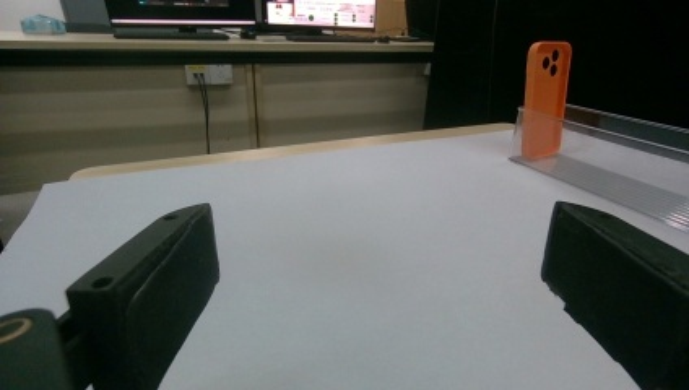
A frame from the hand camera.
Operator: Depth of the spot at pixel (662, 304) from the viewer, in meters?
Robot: 0.062
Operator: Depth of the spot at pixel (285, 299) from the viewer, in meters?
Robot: 0.231
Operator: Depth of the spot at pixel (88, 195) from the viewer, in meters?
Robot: 0.347
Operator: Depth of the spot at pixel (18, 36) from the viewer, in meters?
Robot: 1.174
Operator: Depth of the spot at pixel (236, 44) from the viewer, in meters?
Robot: 1.326
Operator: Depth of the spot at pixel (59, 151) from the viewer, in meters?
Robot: 1.217
